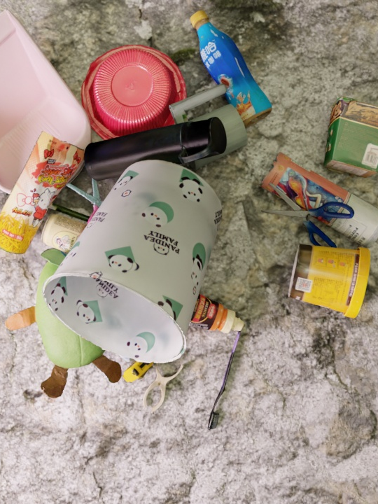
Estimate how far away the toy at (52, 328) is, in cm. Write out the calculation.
Edges: (49, 248), (115, 383)
True size across the view ≈ 25.6 cm
Apparent size = √((115 - 49)² + (383 - 248)²) = 150 px
Focal length ≈ 640 px
Depth = focal length · true size / apparent size = 640 · 25.6 / 150 = 109.2 cm
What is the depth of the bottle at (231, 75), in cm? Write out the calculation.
Edges: (195, 12), (259, 119)
True size across the view ≈ 22.1 cm
Apparent size = √((259 - 195)² + (119 - 12)²) = 125 px
Depth = focal length · true size / apparent size = 640 · 22.1 / 125 = 113.2 cm
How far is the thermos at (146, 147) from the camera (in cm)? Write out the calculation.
Edges: (84, 165), (226, 136)
True size across the view ≈ 24.1 cm
Apparent size = √((226 - 84)² + (165 - 136)²) = 145 px
Depth = focal length · true size / apparent size = 640 · 24.1 / 145 = 106.4 cm
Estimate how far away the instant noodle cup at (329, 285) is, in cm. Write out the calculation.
Edges: (292, 269), (367, 284)
True size across the view ≈ 12.9 cm
Apparent size = √((367 - 292)² + (284 - 269)²) = 76 px
Depth = focal length · true size / apparent size = 640 · 12.9 / 76 = 108.6 cm
